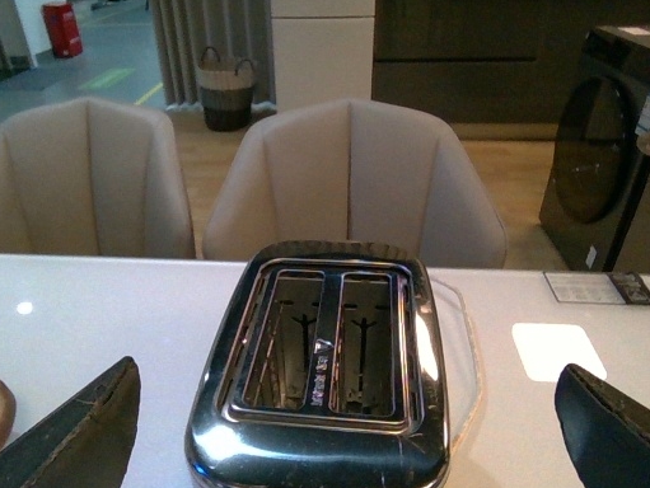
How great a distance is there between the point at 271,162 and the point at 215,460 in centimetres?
66.7

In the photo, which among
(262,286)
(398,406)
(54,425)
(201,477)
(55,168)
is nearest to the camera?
(54,425)

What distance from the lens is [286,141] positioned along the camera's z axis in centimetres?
88.3

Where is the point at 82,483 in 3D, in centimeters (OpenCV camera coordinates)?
(-3.8, 3.7, 7.5)

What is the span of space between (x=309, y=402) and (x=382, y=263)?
0.157 m

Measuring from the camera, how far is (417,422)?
286 mm

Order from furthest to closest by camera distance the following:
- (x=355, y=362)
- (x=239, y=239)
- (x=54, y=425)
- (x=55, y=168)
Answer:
(x=55, y=168)
(x=239, y=239)
(x=355, y=362)
(x=54, y=425)

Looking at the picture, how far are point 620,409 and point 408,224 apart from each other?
0.842 meters

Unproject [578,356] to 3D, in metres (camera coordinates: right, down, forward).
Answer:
(0.302, 0.135, 0.607)

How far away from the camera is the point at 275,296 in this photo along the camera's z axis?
1.335 ft

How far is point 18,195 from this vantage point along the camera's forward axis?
939mm

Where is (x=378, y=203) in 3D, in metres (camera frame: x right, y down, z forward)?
(0.096, -0.071, 0.925)

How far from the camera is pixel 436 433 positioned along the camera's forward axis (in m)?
0.281

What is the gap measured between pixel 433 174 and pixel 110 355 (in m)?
0.592

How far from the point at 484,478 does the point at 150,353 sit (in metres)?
0.394

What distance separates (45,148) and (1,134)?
8.2 cm

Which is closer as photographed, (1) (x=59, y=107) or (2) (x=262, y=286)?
(2) (x=262, y=286)

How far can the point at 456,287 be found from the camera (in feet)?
2.347

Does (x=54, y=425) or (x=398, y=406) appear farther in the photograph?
(x=398, y=406)

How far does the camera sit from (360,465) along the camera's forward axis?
0.857 feet

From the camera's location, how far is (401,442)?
0.896ft

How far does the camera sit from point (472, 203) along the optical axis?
84.5 centimetres
